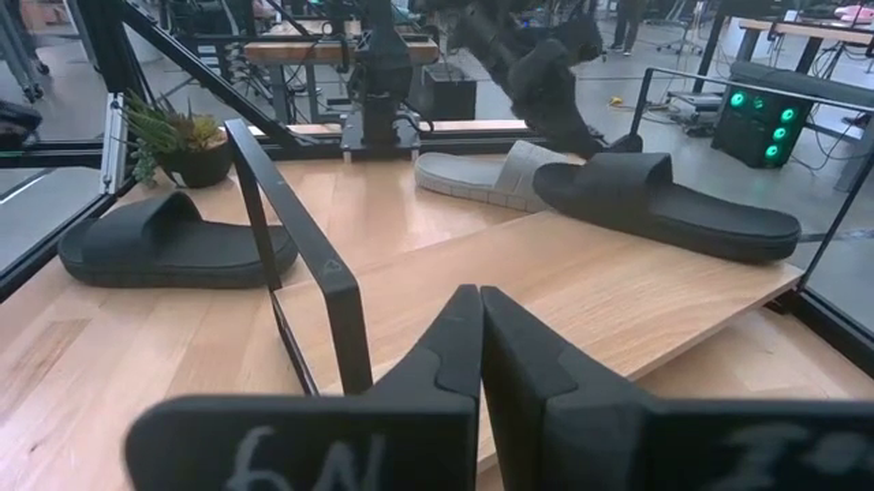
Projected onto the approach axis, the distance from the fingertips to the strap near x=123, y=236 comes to 283 mm.
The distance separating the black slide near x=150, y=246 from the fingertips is 402 mm.
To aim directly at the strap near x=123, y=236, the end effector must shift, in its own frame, down.
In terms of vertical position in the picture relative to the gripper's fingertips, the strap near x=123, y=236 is further up.
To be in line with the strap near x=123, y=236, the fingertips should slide 294 mm to the left.
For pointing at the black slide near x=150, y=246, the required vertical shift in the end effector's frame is down.
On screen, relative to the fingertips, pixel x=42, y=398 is lower.
